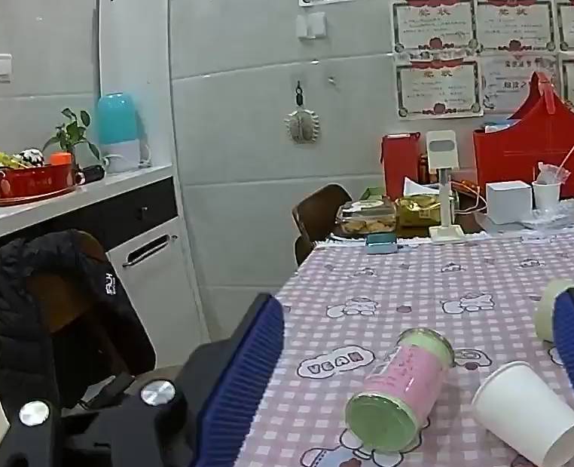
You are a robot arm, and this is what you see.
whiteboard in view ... No.
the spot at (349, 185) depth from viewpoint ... 153.8 cm.
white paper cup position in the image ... (529, 413)
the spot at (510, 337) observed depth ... 53.4 cm.
